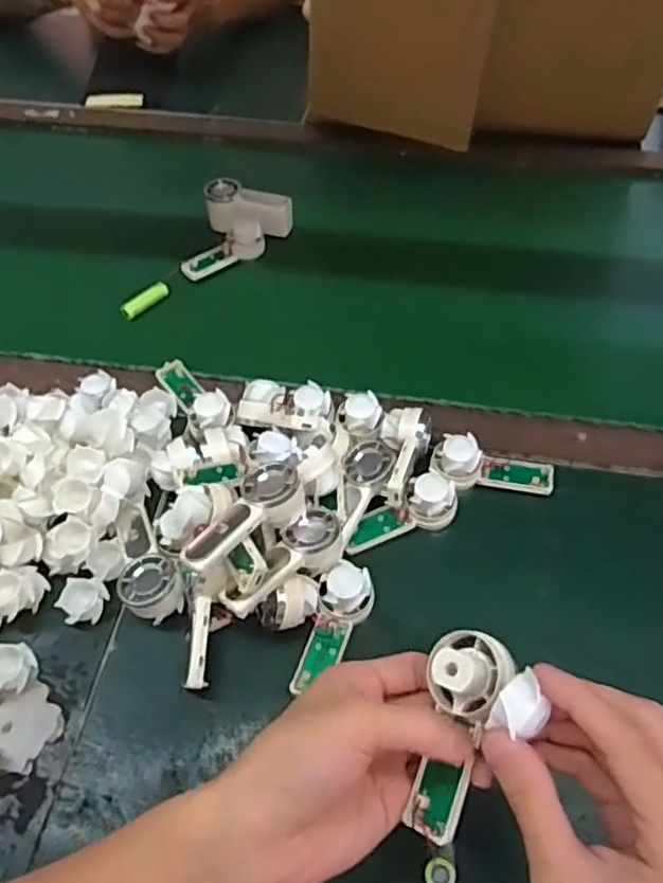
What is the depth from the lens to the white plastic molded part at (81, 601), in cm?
47.8
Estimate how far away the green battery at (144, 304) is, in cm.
67.9
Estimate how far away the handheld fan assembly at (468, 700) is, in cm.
32.3
